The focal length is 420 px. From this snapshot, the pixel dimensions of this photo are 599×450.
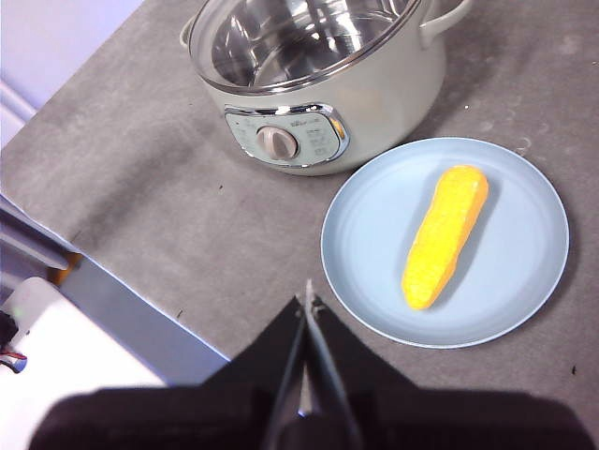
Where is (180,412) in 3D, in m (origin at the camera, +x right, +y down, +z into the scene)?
(-0.016, 0.024, 0.053)

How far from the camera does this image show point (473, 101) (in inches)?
17.61

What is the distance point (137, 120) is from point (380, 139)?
1.344ft

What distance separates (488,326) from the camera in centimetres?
32.5

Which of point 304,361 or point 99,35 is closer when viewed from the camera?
point 304,361

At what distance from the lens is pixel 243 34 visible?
0.475 meters

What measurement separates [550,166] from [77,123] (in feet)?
2.233

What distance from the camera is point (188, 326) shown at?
42.3cm

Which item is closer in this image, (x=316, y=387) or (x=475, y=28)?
(x=316, y=387)

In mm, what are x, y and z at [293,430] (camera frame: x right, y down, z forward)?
(-2, 32, 66)

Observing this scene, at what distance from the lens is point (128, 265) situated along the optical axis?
493 millimetres

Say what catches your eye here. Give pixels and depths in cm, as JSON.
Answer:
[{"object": "plate", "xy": [365, 234], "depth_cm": 40.4}, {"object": "corn", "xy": [444, 234], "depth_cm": 34.2}]

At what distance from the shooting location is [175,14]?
2.530 ft

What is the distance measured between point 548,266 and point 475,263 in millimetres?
53

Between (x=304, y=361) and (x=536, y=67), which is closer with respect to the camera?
(x=304, y=361)

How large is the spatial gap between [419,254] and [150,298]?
291 millimetres

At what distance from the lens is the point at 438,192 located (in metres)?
0.363

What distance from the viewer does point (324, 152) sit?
1.283ft
